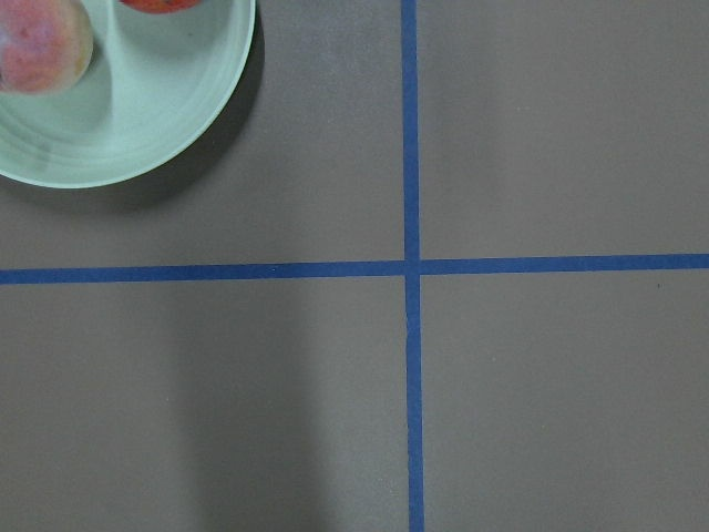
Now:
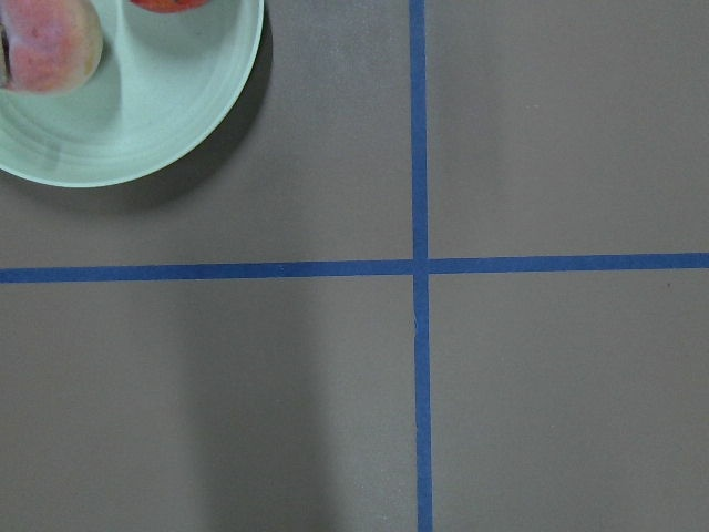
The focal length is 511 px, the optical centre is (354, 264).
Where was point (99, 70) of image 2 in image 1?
[89, 70]
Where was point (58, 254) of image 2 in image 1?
[48, 255]
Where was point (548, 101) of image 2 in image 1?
[539, 103]
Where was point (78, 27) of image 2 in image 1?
[68, 27]
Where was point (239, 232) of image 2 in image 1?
[231, 233]
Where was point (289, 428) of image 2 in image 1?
[281, 429]
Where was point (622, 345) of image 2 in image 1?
[612, 345]
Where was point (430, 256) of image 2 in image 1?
[422, 257]
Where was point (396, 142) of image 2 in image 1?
[387, 143]
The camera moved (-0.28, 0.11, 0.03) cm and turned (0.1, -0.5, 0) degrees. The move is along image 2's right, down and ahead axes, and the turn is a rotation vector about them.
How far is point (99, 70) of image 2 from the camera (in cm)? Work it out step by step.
In image 1: (89, 70)
Lens distortion: small
With the camera's turn undone = (89, 70) rotated by (-0.1, 0.5, 0) degrees = (95, 72)
Disparity in x = 95 − 99 = -4 px, too small to triangulate
Estimated depth ≈ 34.0 cm
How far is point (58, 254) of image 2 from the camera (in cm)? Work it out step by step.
In image 1: (48, 255)
Lens distortion: small
With the camera's turn undone = (48, 255) rotated by (-0.1, 0.5, 0) degrees = (54, 256)
Disparity in x = 54 − 58 = -4 px, too small to triangulate
Estimated depth ≈ 35.1 cm
